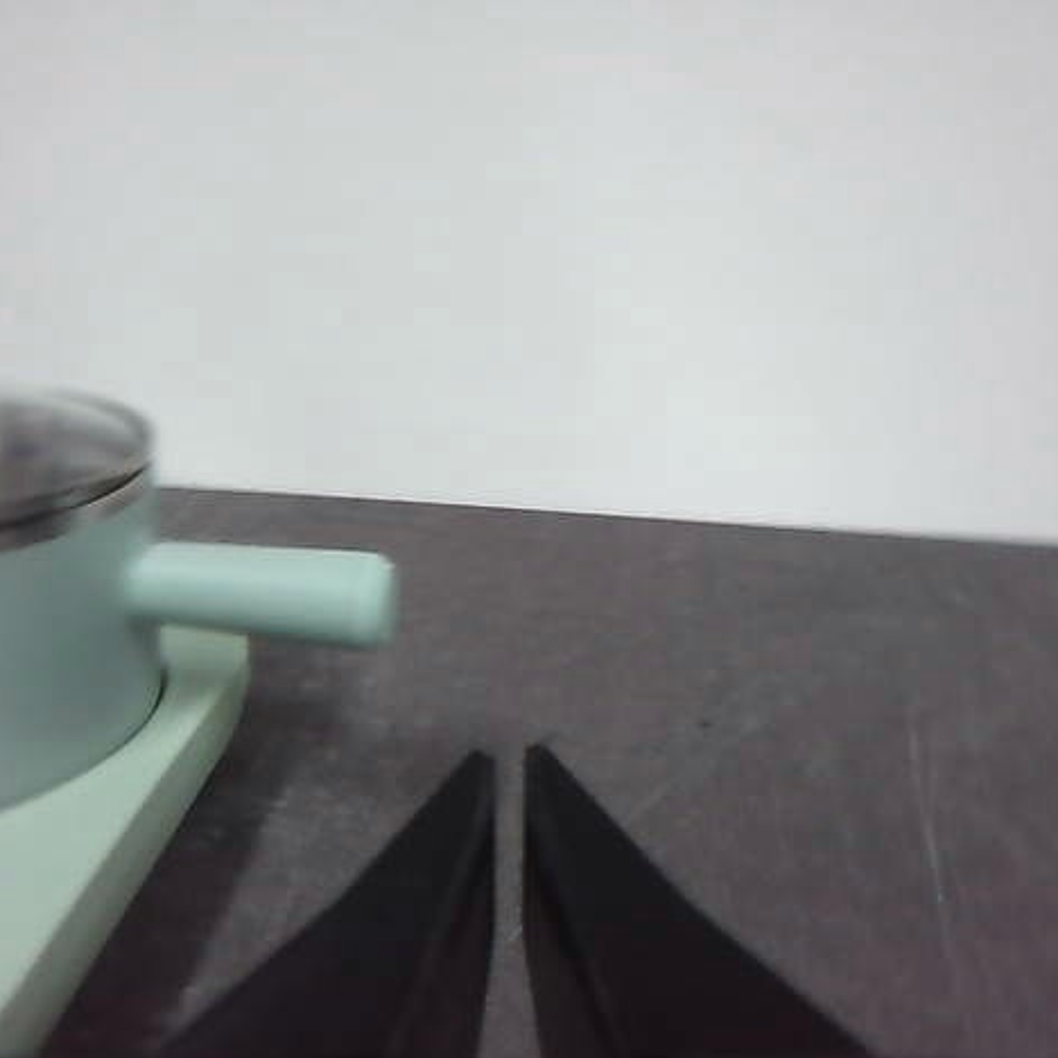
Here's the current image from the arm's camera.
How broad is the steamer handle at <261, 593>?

approx. 2.8cm

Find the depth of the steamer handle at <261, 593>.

approx. 31.7cm

